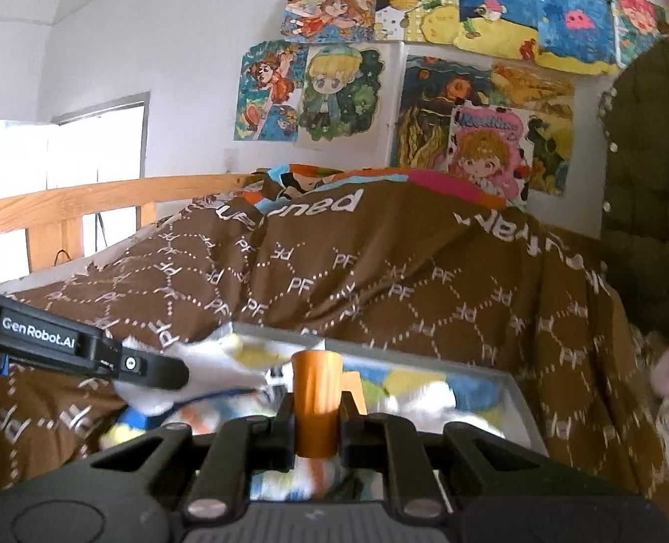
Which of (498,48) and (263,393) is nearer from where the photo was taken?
(263,393)

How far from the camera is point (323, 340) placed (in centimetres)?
42.0

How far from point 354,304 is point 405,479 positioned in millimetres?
437

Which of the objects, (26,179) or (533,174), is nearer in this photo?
(533,174)

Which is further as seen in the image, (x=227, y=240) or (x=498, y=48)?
(x=498, y=48)

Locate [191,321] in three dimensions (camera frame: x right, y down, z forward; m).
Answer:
(-0.172, 0.058, 0.417)

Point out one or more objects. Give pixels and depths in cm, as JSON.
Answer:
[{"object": "quilt", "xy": [410, 286], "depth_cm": 53.1}, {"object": "orange sock", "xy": [316, 399], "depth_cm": 11.5}, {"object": "bin", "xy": [516, 390], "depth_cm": 36.6}]

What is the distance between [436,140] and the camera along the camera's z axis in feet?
3.275

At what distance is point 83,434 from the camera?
22.9 centimetres

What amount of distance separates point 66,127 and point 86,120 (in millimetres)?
227

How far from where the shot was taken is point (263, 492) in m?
0.214

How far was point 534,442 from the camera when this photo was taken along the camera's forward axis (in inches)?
11.26

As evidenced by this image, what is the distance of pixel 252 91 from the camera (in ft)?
3.803

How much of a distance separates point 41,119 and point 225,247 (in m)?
2.194

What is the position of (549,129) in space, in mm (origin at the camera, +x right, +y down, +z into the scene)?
(617, -424, 875)

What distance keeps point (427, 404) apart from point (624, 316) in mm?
481

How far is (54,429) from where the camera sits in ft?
0.699

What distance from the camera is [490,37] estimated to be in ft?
2.839
